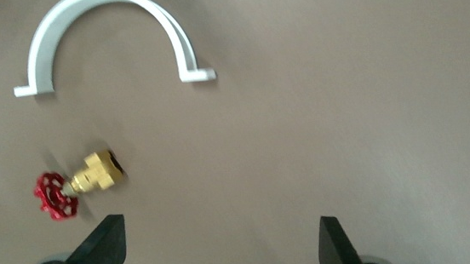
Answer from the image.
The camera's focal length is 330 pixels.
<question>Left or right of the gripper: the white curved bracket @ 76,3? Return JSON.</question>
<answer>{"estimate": "left"}</answer>
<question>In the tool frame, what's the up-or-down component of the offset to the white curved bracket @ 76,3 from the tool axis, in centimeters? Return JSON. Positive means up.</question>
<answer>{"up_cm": 14.8}</answer>
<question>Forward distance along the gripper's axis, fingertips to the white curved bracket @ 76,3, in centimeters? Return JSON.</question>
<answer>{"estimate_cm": 15.5}</answer>
